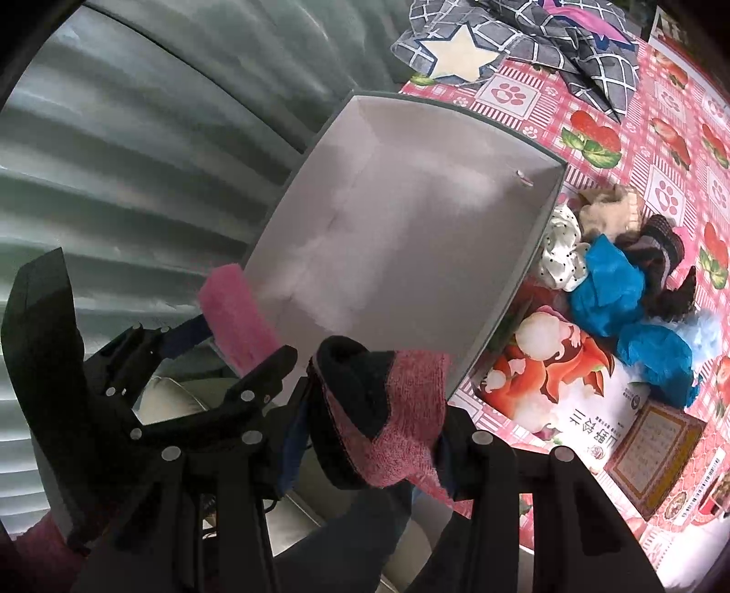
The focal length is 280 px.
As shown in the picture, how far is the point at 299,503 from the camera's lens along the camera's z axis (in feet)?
1.767

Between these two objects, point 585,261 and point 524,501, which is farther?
point 524,501

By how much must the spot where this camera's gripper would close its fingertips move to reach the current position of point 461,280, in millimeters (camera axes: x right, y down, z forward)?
(91, -67, 135)

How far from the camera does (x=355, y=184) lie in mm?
307

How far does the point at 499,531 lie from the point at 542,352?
173 millimetres

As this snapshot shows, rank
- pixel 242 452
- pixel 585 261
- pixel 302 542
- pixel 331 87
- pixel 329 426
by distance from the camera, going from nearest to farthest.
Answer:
1. pixel 242 452
2. pixel 329 426
3. pixel 585 261
4. pixel 302 542
5. pixel 331 87

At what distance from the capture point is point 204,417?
107 mm

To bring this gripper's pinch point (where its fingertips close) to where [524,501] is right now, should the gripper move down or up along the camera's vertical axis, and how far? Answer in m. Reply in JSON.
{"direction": "down", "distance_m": 0.172}

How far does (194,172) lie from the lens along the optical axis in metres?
0.488

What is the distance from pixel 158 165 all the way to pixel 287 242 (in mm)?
449

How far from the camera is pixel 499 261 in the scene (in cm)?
25.2

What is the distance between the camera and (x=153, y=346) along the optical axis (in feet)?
0.463

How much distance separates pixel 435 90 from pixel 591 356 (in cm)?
35.6

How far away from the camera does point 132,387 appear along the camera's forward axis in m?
0.116

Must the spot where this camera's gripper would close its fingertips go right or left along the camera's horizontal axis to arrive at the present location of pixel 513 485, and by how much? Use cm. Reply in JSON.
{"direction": "right", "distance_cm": 3.7}

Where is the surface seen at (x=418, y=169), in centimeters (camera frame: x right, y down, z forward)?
(5.7, -15.9, 28.2)

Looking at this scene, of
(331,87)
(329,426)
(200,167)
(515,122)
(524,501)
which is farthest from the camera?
(331,87)

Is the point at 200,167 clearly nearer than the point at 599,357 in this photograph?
No

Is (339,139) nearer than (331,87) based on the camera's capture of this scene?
Yes

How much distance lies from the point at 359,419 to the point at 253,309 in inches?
4.25

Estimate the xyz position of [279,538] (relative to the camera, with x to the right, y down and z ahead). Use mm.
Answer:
(-195, 499, 446)

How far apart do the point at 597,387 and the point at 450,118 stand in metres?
0.254

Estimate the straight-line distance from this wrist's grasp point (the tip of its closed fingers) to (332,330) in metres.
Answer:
0.185

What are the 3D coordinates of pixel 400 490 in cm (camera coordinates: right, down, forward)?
(6.9, 37.3, 49.9)

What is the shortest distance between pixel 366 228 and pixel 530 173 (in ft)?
0.596

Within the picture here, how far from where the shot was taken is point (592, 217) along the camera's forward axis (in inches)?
7.45

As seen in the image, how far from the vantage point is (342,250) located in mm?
309
